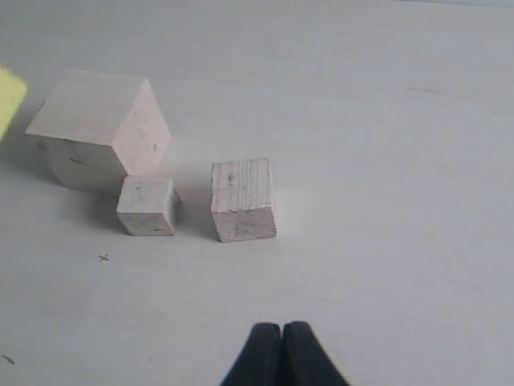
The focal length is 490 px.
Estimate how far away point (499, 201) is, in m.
0.42
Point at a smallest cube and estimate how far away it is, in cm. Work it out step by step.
Position in the image: (149, 201)
Endpoints: (117, 205), (180, 205)
Size in the image = 180 - 117 = 63 px
Actual size ≈ 5.4 cm
Distance = focal length * actual size / size in the image = 490 * 5.4 / 63 = 42.0 cm
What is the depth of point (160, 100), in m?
0.53
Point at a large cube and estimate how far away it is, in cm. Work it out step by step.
Position in the image: (99, 130)
Endpoints: (49, 162), (152, 93)
Size in the image = sqrt((152 - 49)^2 + (162 - 93)^2) = 124 px
Actual size ≈ 10.9 cm
Distance = focal length * actual size / size in the image = 490 * 10.9 / 124 = 43.1 cm
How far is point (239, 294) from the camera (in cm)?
40.3
